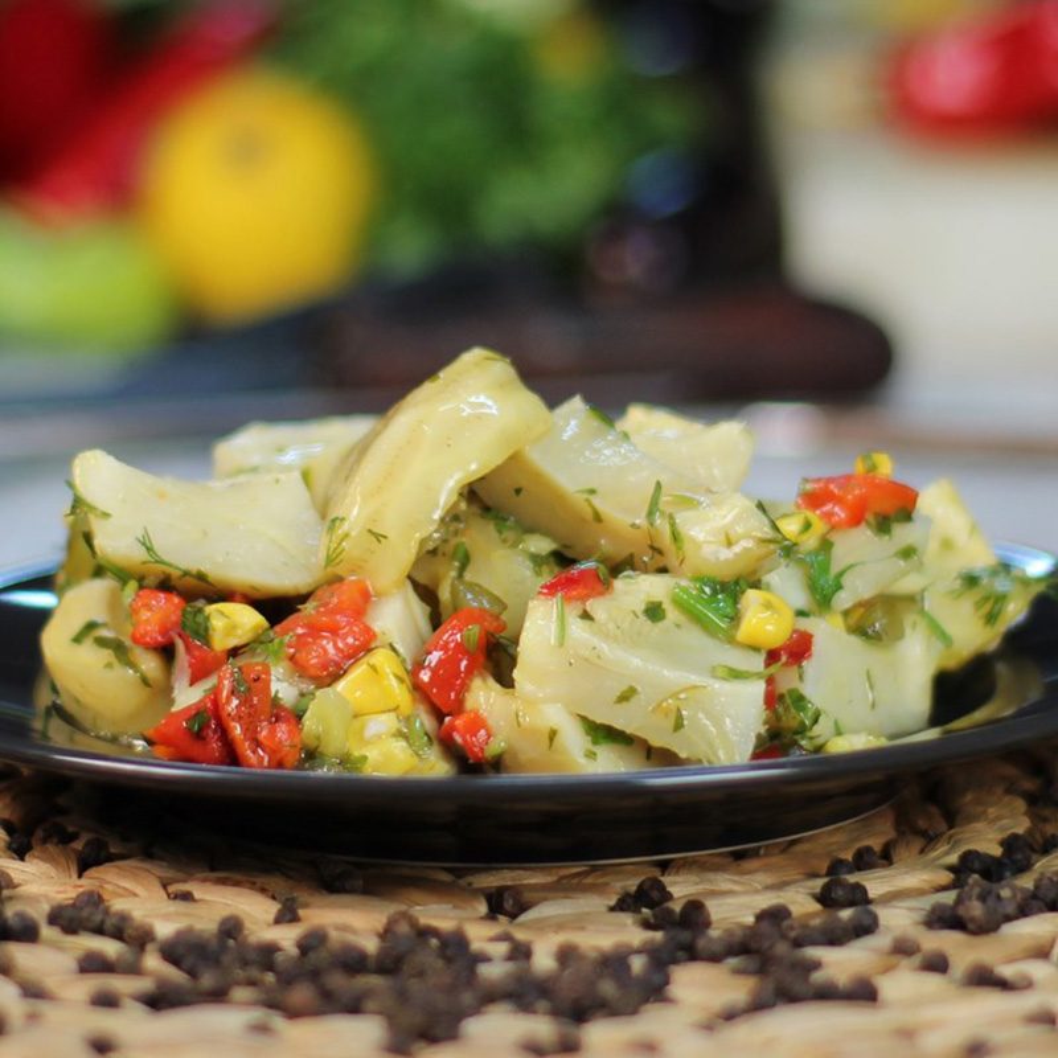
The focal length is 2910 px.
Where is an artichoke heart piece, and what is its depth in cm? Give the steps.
Location: (623, 503)
Edges: (507, 460), (769, 553)
Size in pixels = sqrt((769 - 507)^2 + (553 - 460)^2) = 278 px
Physical size ≈ 3.6 cm
Depth = focal length * physical size / size in pixels = 2910 * 3.6 / 278 = 37.7 cm
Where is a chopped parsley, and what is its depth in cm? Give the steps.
Location: (991, 589)
Edges: (956, 597), (1028, 577)
Size in pixels = sqrt((1028 - 956)^2 + (597 - 577)^2) = 75 px
Physical size ≈ 1.0 cm
Depth = focal length * physical size / size in pixels = 2910 * 1.0 / 75 = 38.8 cm
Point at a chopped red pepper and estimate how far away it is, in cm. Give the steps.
Location: (854, 497)
Edges: (798, 499), (917, 497)
Size in pixels = sqrt((917 - 798)^2 + (499 - 497)^2) = 119 px
Physical size ≈ 1.6 cm
Depth = focal length * physical size / size in pixels = 2910 * 1.6 / 119 = 39.1 cm
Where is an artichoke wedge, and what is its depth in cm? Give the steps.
Location: (201, 529)
Edges: (74, 503), (318, 550)
Size in pixels = sqrt((318 - 74)^2 + (550 - 503)^2) = 248 px
Physical size ≈ 3.2 cm
Depth = focal length * physical size / size in pixels = 2910 * 3.2 / 248 = 37.5 cm
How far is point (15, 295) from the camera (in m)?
0.78
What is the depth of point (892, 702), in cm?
38.6
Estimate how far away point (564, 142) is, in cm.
85.0
